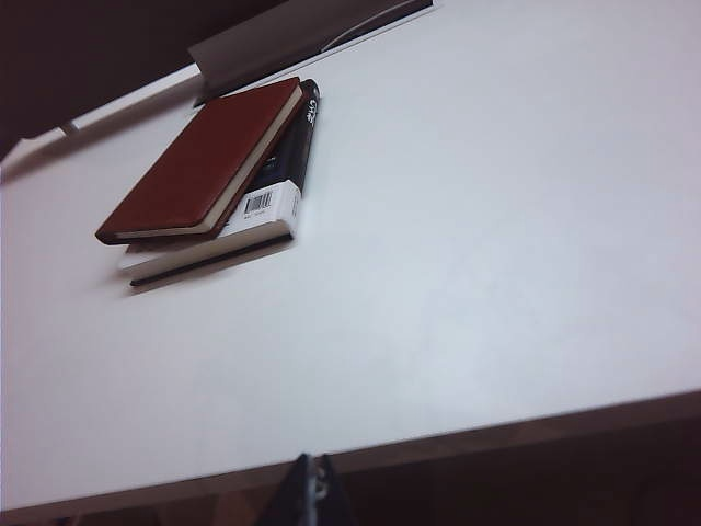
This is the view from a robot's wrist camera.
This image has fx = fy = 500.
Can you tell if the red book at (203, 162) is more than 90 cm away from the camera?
Nope.

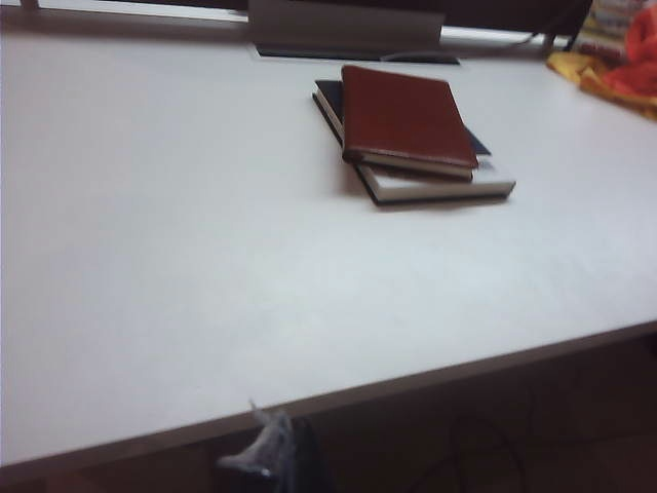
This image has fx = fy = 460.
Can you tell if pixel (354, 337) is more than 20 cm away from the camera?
Yep.

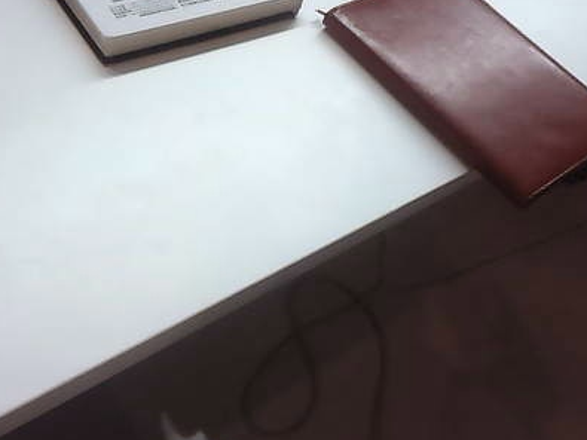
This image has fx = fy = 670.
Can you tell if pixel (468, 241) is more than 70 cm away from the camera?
Yep.

